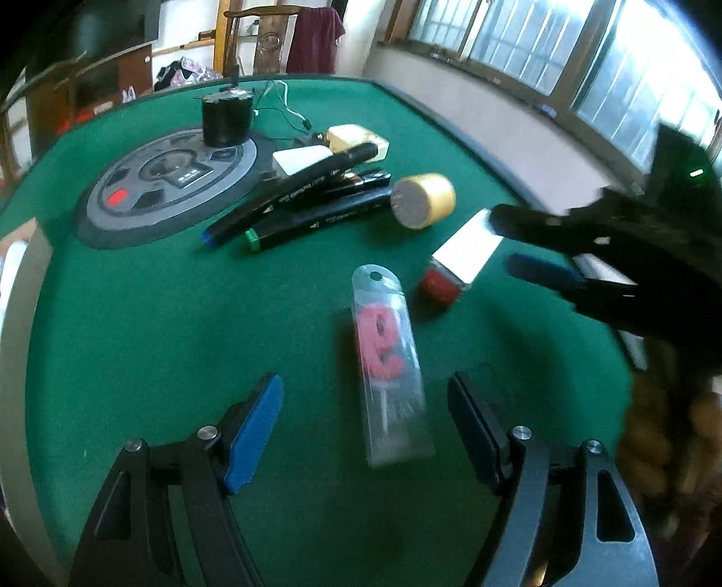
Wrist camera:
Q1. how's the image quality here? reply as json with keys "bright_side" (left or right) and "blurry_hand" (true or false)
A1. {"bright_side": "right", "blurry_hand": true}

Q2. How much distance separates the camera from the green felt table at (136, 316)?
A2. 12.4 centimeters.

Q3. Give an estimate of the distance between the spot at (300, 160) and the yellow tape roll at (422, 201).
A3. I get 10.2 centimeters.

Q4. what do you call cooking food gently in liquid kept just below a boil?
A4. simmering

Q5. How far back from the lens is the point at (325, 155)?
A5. 20.8 centimeters, roughly.

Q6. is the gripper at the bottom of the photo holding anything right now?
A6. no, its jaws are open and not holding anything.

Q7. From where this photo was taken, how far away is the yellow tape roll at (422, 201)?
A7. 17.9 centimeters from the camera.

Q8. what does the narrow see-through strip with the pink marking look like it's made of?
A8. clear plastic

